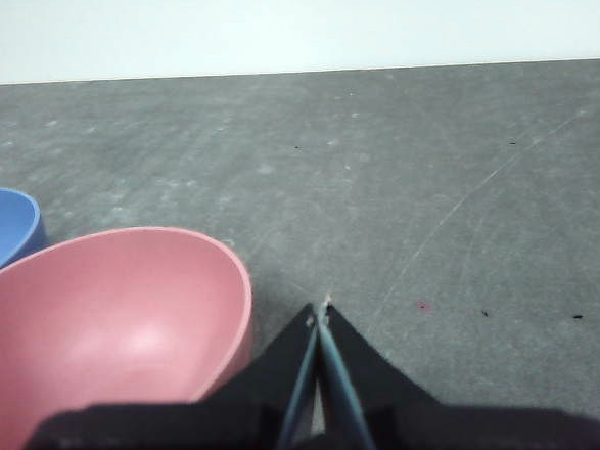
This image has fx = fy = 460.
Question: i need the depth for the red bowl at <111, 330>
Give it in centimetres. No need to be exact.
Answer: 26 centimetres

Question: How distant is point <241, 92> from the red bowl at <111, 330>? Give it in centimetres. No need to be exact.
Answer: 51 centimetres

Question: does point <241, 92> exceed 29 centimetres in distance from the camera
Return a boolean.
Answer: True

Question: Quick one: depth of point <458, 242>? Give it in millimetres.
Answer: 338 millimetres

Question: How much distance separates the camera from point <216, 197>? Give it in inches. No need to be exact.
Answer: 17 inches

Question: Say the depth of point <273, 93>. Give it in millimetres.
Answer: 674 millimetres

